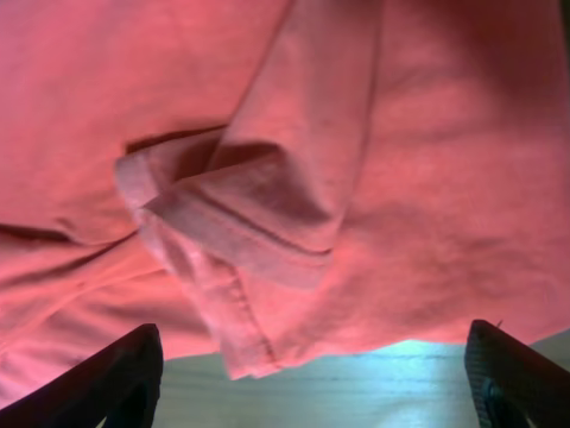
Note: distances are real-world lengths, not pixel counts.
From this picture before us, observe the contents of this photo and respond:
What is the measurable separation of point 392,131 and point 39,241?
21.8cm

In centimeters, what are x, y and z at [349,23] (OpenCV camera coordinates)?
(2.6, -7.7, 15.2)

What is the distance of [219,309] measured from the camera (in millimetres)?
211

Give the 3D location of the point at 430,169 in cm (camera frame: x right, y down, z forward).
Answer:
(6.3, -1.9, 16.2)

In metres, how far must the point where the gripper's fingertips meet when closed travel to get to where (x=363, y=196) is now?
0.095

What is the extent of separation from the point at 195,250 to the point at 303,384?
11.9cm

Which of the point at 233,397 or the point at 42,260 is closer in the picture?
the point at 42,260

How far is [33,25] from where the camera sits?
19.2 centimetres

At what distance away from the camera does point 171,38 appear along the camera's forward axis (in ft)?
0.578

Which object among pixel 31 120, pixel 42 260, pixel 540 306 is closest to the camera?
pixel 540 306

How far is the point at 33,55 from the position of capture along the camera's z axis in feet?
0.649

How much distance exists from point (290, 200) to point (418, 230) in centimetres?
6.0

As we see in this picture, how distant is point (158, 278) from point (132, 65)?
0.117 m

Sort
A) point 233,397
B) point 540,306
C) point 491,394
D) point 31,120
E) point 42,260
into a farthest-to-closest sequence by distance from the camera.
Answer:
1. point 233,397
2. point 42,260
3. point 31,120
4. point 540,306
5. point 491,394

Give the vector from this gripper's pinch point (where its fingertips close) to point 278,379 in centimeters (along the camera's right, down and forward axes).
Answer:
(-1.0, 7.3, 15.6)

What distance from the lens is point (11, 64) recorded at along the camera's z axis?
0.204 meters

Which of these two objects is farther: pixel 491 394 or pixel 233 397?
pixel 233 397

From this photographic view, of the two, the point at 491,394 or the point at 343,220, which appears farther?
the point at 343,220

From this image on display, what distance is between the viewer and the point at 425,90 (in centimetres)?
15.1

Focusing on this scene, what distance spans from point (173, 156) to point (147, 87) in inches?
1.36

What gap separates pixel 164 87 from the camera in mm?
187

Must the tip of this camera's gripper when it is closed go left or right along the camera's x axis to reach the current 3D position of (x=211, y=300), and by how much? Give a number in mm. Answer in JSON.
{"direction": "left", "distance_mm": 45}

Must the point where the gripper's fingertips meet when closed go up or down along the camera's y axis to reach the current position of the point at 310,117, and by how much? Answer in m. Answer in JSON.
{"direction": "up", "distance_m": 0.076}

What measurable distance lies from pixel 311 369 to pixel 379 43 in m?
0.188

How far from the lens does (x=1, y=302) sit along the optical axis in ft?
0.867

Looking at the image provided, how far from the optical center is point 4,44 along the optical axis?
0.657 ft

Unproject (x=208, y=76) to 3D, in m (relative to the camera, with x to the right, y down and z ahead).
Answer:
(-0.035, -0.063, 0.179)
